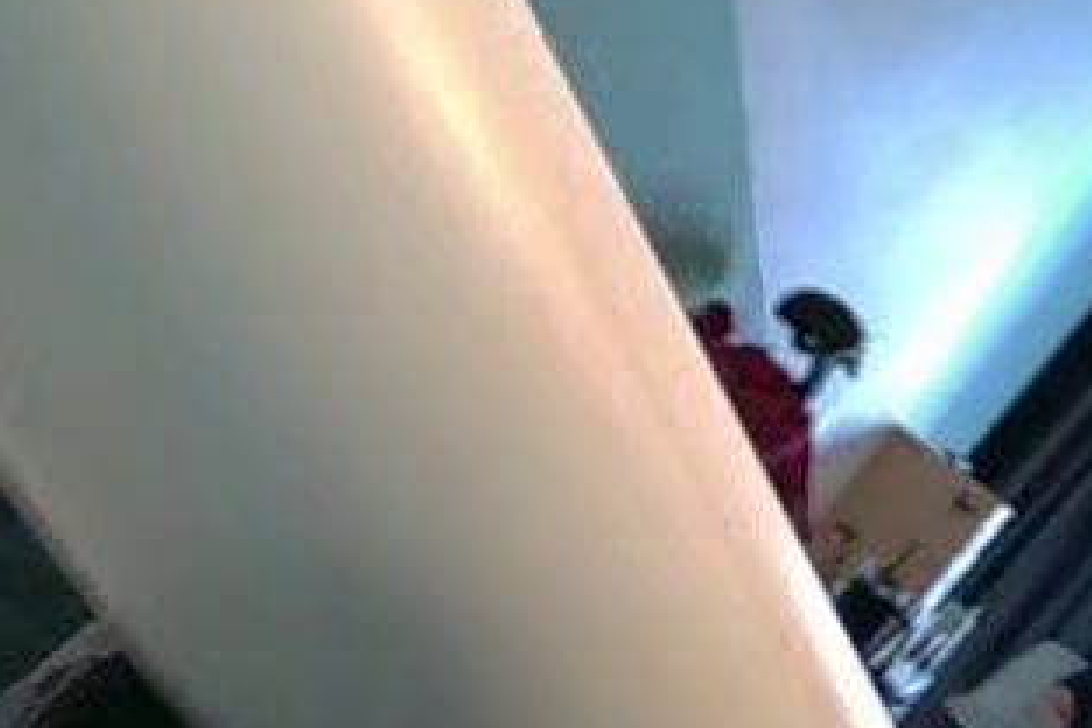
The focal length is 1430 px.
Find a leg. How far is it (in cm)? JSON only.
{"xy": [299, 376], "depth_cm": 6.1}
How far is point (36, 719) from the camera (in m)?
0.072
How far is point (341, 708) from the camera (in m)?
0.068
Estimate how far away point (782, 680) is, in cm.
7.5
